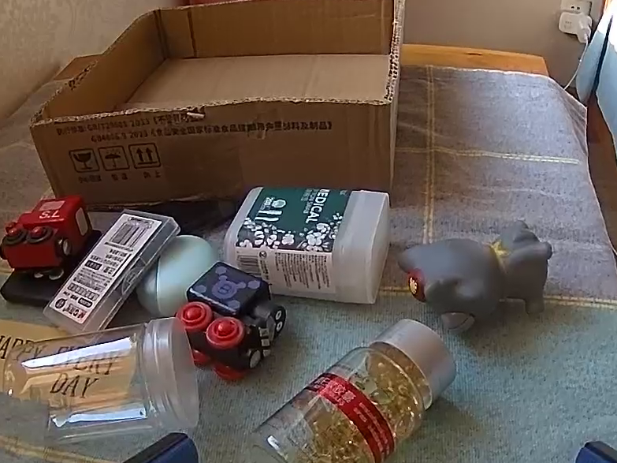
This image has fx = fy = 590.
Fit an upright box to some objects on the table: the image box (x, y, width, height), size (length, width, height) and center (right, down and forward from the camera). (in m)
- gray animal figurine: [398, 222, 154, 109], [0.077, 0.041, 0.042], [0.088, 0.031, 0.298] m
- white green medicine bottle: [223, 187, 166, 117], [0.087, 0.055, 0.043], [0.001, 0.011, 0.332] m

